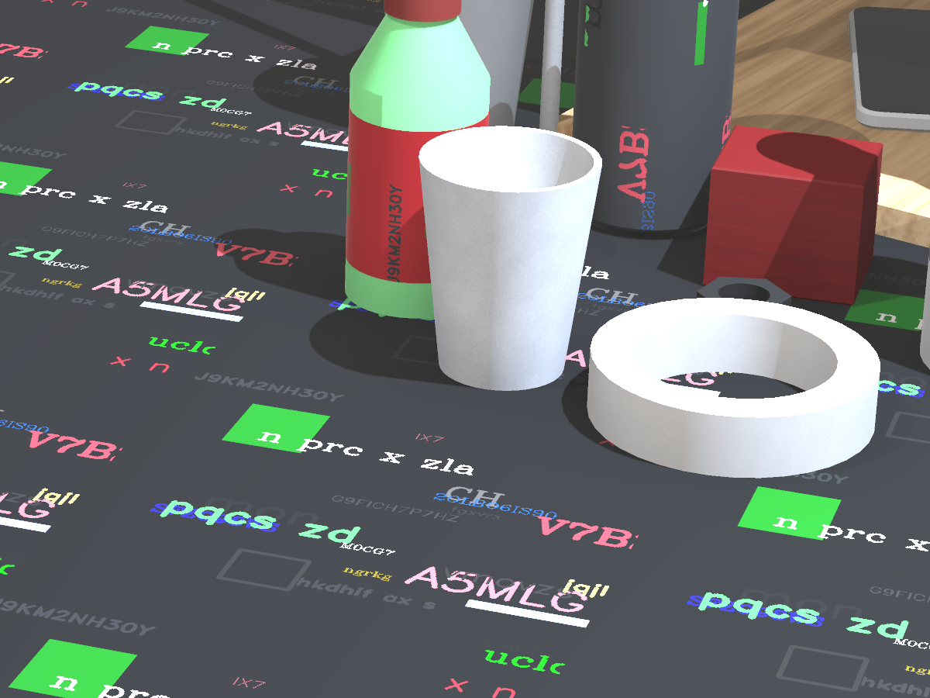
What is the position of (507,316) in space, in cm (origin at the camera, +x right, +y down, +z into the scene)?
(1.6, -1.2, 130.2)

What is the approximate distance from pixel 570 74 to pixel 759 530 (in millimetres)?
466

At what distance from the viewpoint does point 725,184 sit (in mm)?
1398

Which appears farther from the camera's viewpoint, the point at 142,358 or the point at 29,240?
the point at 29,240

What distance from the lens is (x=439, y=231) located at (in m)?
1.299

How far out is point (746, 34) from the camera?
5.462 ft

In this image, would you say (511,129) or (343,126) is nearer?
(511,129)

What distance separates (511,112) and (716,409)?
1.081ft

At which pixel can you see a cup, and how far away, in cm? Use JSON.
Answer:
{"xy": [506, 250], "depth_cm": 128.8}

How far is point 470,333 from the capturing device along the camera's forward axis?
1310 millimetres

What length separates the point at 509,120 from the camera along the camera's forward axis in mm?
1552

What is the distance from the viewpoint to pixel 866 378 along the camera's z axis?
128.3 cm

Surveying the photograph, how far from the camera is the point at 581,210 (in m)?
1.294

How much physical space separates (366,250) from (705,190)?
0.166m

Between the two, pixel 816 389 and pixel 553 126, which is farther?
pixel 553 126

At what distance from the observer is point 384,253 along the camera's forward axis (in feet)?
4.492

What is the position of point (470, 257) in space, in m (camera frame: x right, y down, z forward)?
(0.002, -0.034, 1.293)

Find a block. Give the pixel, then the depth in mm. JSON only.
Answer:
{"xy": [793, 212], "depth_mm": 1395}

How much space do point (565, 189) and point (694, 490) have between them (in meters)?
0.122
